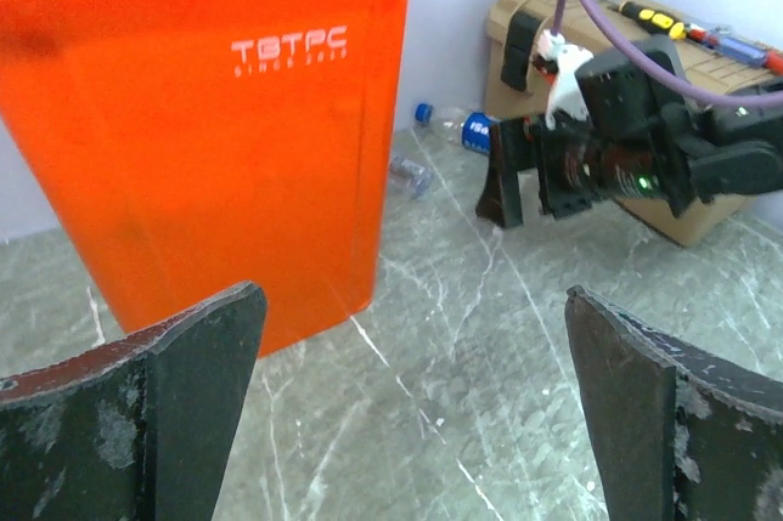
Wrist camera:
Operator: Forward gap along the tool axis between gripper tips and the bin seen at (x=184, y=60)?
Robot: 18.2 cm.
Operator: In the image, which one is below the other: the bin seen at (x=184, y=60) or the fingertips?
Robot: The fingertips.
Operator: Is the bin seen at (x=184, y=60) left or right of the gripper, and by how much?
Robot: 13.9 cm to the left.
